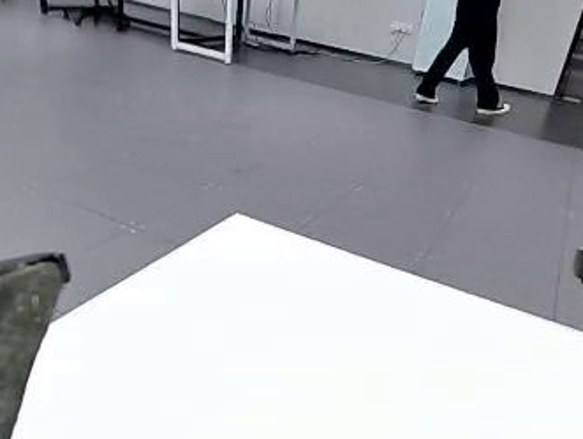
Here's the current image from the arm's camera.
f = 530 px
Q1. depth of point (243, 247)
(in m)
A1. The distance from the camera to point (243, 247) is 0.493 m.

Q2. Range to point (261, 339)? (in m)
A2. Point (261, 339) is at a depth of 0.379 m.

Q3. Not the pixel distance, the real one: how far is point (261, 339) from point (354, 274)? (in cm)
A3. The actual distance between point (261, 339) and point (354, 274) is close to 12.1 cm.

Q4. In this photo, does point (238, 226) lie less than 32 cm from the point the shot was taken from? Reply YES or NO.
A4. NO

